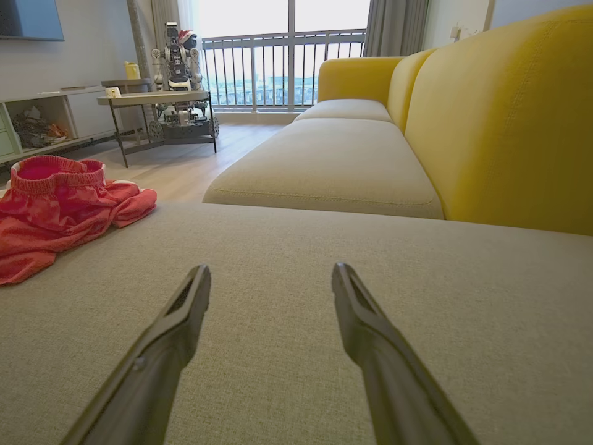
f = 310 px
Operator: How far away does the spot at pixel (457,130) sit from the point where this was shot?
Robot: 0.75 metres
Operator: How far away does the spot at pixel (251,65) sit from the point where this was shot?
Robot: 4.02 metres
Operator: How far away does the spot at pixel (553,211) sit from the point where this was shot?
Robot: 0.58 metres
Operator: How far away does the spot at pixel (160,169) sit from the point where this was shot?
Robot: 2.13 metres
